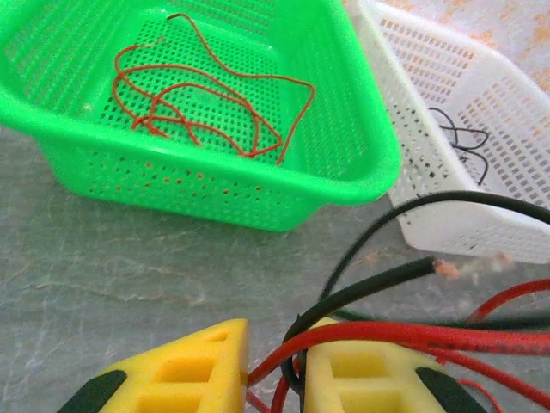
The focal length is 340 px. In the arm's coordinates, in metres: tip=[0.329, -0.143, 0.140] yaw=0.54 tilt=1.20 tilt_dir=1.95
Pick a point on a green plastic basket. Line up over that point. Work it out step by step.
Green plastic basket: at (60, 45)
Where the gripper would land: (275, 332)
Gap right in the image ≈ -0.139 m
Gap up in the image ≈ 0.212 m
Image right, in the arm's axes = (cos(yaw), sin(yaw)) = (cos(0.54), sin(0.54)) = (0.858, 0.514)
Image up, in the arm's axes = (-sin(yaw), cos(yaw)) = (-0.514, 0.858)
Move = gap right × image right + gap up × image up = -0.139 × (0.858, 0.514) + 0.212 × (-0.514, 0.858) = (-0.228, 0.110) m
Target = tip + move = (0.329, -0.143) + (-0.228, 0.110) = (0.101, -0.033) m
Distance to move = √((-0.228)² + 0.110²) = 0.253 m
Already lined up (within 0.02 m)? 0.253 ≥ 0.02, so no
